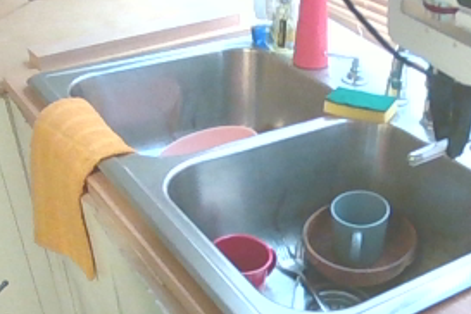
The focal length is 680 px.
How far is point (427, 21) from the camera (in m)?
0.662
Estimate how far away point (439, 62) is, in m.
0.665
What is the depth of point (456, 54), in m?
0.633
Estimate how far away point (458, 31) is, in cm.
62.3
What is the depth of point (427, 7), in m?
0.628
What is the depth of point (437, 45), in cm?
65.7
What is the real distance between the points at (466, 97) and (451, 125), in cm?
3.6
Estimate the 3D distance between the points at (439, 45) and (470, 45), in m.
0.050
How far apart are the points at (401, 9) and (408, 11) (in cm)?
1.0
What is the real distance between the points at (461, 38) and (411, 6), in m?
0.084
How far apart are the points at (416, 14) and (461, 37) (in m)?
0.075
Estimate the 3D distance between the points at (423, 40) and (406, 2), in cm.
4.5
